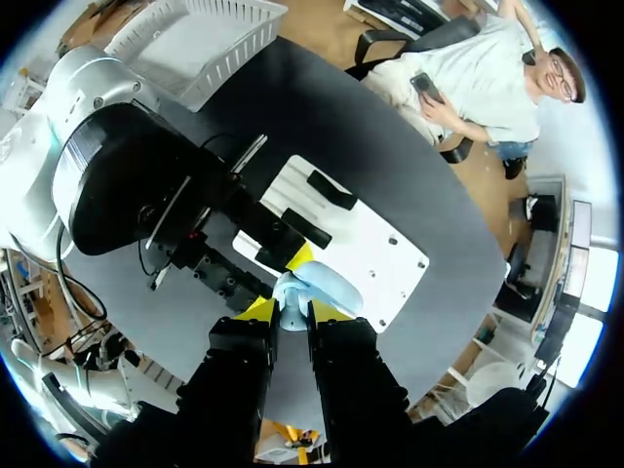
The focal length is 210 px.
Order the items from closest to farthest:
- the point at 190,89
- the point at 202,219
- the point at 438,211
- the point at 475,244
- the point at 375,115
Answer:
the point at 202,219
the point at 190,89
the point at 375,115
the point at 438,211
the point at 475,244

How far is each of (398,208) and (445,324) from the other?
31.4cm

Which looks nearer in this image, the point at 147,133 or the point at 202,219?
the point at 147,133

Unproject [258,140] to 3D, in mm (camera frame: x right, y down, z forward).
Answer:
(-26, -54, 119)

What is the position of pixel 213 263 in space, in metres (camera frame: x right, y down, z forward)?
(-0.056, 0.023, 0.122)

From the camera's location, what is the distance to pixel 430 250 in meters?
0.33

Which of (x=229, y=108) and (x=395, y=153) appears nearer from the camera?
(x=229, y=108)

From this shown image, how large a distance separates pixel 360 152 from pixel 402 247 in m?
0.17

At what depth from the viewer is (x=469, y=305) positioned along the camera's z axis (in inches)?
14.35

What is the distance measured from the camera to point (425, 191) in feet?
1.04

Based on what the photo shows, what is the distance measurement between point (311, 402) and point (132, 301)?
41.6 cm

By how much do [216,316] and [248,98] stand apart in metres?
0.35

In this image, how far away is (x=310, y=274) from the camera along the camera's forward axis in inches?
4.45

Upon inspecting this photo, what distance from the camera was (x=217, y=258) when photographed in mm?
127

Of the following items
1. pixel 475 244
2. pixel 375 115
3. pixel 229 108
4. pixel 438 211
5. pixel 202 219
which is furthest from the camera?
pixel 475 244

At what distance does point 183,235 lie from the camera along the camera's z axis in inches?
4.41

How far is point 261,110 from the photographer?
275 mm

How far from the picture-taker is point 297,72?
27.6cm

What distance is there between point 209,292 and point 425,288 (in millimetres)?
385

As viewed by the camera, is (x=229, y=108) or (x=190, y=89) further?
(x=229, y=108)

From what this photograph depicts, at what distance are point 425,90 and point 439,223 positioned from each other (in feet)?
1.70

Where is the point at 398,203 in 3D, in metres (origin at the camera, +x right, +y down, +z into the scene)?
(0.160, -0.040, 0.312)

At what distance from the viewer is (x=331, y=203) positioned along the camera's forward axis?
29.0 cm
